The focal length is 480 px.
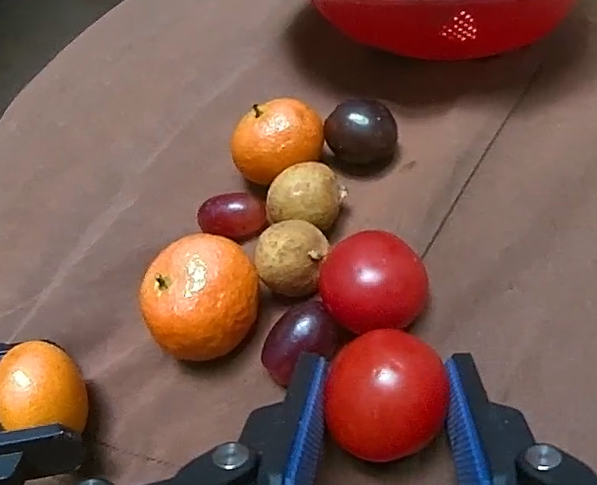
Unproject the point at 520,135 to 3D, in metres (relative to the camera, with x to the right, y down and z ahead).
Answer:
(0.089, -0.044, 0.176)

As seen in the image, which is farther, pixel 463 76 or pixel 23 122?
pixel 23 122

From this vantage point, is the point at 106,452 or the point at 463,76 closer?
the point at 106,452

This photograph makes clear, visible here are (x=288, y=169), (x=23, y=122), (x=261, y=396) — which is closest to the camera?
(x=261, y=396)

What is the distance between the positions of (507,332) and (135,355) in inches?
5.09

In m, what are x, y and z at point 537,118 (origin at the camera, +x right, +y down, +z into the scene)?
(0.100, -0.054, 0.179)

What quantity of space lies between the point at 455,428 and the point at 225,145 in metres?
0.17

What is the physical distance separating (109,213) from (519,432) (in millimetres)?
199

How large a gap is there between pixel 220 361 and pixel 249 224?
0.171 feet

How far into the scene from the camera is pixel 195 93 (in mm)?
257

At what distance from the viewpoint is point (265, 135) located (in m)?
0.17

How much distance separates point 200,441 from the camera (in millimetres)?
141

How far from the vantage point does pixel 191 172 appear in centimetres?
21.6

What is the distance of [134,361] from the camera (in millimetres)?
165

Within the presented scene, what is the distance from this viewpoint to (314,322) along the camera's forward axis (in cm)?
13.8

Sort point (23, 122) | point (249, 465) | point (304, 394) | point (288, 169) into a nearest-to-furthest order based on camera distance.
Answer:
point (249, 465) < point (304, 394) < point (288, 169) < point (23, 122)

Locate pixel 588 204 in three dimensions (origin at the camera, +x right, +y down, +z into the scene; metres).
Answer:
(0.104, -0.014, 0.149)

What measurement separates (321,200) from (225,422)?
0.262ft

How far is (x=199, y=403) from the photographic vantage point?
5.87 inches

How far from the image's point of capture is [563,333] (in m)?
0.13

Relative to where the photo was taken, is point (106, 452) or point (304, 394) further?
point (106, 452)

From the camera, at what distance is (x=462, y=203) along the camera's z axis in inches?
6.50

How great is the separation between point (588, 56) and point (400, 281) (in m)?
0.17
